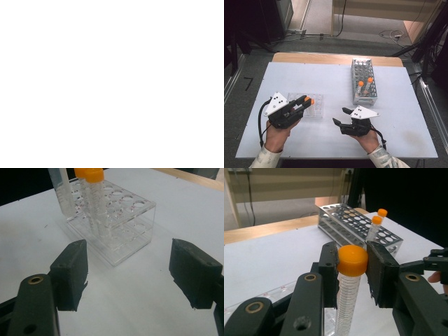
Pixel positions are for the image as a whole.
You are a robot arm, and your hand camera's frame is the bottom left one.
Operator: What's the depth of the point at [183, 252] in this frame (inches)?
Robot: Roughly 3.4 inches.
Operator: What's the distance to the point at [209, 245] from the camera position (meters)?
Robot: It's roughly 0.238 meters from the lens.
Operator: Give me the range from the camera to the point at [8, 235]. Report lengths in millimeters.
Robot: About 296 millimeters from the camera.
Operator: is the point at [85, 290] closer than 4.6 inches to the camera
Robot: no
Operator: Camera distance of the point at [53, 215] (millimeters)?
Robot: 330 millimeters, roughly.
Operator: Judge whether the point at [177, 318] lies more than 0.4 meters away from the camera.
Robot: no
